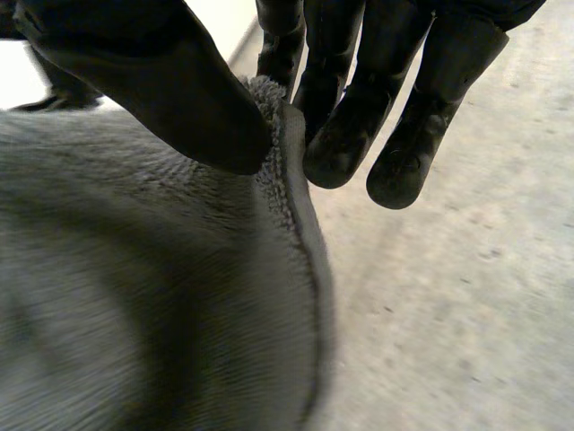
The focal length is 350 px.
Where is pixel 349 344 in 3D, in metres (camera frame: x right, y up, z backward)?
(0.106, -0.213, -0.570)

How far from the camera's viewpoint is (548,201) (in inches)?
20.77

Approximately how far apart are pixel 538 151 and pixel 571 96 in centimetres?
10.5

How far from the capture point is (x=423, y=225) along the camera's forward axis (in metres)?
0.592

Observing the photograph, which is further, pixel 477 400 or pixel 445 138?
pixel 445 138

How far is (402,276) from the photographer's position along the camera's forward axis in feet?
1.893

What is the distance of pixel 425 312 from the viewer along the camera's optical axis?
542mm

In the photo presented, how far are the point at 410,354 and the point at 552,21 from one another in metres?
0.624

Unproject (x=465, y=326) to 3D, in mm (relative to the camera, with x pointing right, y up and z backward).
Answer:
(266, -166, -513)

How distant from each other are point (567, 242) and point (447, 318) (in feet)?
0.652

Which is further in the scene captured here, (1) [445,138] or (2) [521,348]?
(1) [445,138]

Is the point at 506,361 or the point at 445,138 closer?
the point at 506,361

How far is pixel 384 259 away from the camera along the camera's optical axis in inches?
23.55

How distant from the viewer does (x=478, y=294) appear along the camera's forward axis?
0.522 meters

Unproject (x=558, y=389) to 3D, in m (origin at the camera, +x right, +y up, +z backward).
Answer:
(0.349, -0.225, -0.446)

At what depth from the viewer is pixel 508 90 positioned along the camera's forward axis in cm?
61.1

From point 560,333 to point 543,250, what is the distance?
4.46 inches

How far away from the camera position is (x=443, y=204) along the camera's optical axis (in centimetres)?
59.1

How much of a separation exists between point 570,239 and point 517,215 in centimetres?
7.2

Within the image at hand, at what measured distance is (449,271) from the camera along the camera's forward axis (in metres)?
0.550

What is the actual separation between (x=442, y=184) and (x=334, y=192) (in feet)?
0.636
